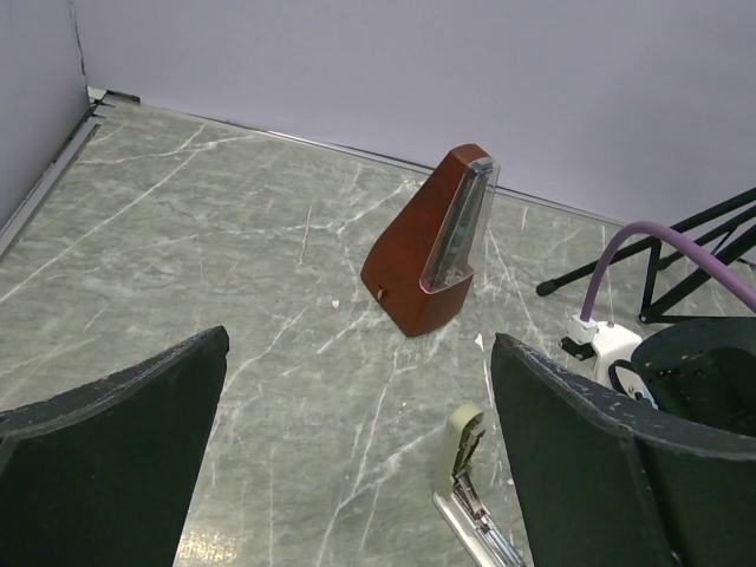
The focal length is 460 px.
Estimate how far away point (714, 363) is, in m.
0.263
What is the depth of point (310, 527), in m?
0.377
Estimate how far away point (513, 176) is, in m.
0.765
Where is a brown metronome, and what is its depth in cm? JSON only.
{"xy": [418, 272], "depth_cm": 48.0}
